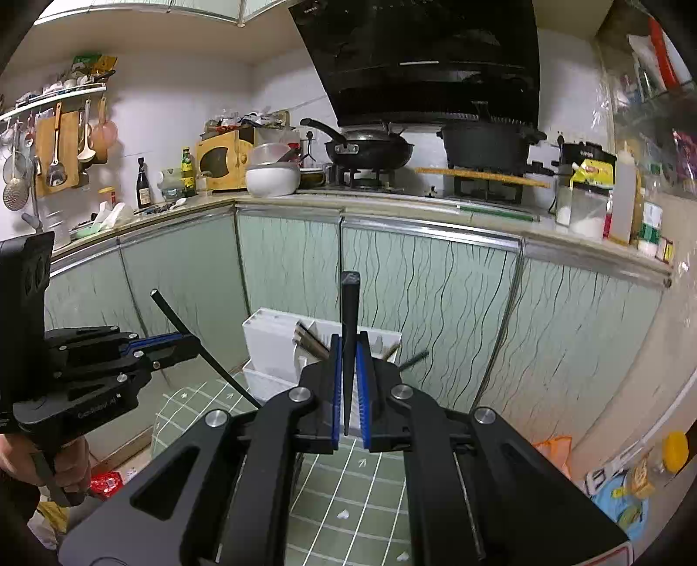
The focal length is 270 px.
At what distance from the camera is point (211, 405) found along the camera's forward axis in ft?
1.440

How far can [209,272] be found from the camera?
0.861 meters

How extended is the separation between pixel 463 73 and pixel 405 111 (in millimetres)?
324

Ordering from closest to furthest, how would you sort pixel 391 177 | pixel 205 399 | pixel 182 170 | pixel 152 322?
pixel 205 399, pixel 152 322, pixel 391 177, pixel 182 170

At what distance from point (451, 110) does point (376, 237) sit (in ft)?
2.251

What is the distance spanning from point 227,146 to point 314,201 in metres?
0.683

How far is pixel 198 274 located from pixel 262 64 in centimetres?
140.4

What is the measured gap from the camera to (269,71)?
1.231m

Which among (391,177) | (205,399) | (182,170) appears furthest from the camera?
(182,170)

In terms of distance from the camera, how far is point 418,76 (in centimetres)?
77.0

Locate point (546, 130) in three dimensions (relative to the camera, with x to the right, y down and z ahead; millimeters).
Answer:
(792, -581, 708)

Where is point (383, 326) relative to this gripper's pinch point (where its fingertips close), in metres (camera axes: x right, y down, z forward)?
(0.103, 0.096, 0.600)

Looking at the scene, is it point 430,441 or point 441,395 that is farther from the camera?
point 441,395

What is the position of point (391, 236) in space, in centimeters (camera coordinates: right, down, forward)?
(10.9, -10.0, 62.6)

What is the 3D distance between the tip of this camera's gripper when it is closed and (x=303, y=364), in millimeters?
256

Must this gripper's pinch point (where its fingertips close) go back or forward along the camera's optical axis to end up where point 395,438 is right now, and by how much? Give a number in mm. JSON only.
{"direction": "back", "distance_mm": 63}

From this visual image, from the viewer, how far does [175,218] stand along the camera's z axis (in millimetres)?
698

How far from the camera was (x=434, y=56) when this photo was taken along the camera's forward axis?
0.665 m

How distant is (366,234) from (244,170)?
0.735 m

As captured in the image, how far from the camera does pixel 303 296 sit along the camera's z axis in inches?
33.57

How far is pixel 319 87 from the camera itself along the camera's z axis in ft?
3.743

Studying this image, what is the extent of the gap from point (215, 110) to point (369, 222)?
4.106ft

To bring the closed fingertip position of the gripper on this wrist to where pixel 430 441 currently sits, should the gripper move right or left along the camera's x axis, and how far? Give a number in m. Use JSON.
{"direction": "right", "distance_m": 0.021}

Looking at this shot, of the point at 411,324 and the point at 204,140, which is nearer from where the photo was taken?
the point at 411,324

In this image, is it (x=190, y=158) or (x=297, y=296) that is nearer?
(x=297, y=296)

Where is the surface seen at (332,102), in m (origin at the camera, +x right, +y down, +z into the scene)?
(-0.060, -0.800, 1.033)

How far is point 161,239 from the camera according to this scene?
673mm
